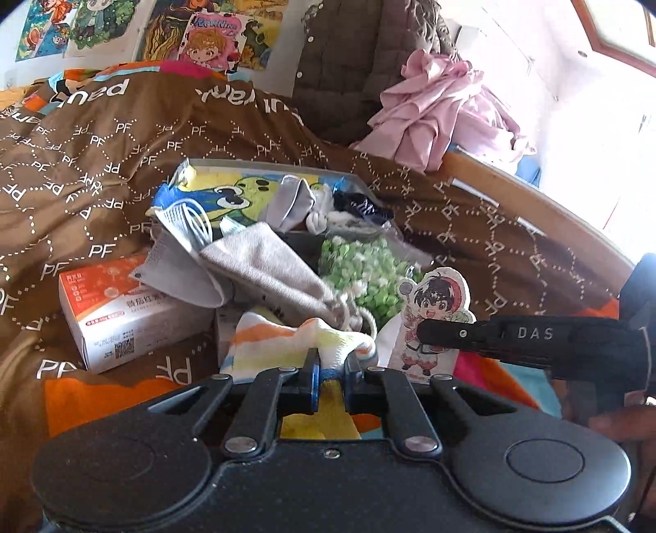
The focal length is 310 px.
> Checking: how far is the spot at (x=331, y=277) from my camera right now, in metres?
around 0.333 metres
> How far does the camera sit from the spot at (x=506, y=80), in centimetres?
around 158.2 centimetres
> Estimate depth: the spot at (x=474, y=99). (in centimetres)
around 65.1 centimetres
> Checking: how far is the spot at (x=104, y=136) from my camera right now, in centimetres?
around 42.1 centimetres
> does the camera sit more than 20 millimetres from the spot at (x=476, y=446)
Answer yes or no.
yes
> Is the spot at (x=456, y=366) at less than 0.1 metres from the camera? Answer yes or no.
no
